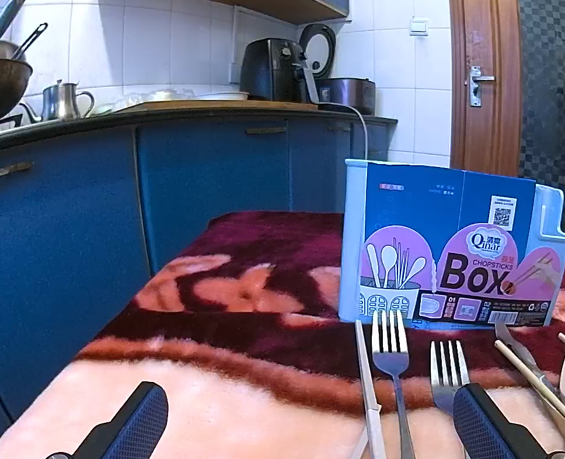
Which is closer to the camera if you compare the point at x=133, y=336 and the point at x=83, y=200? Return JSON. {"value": "point at x=133, y=336"}
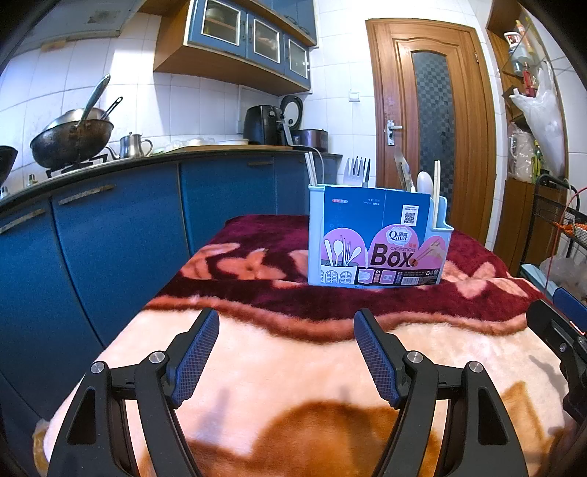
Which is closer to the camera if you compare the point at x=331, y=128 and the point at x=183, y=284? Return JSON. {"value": "point at x=183, y=284"}
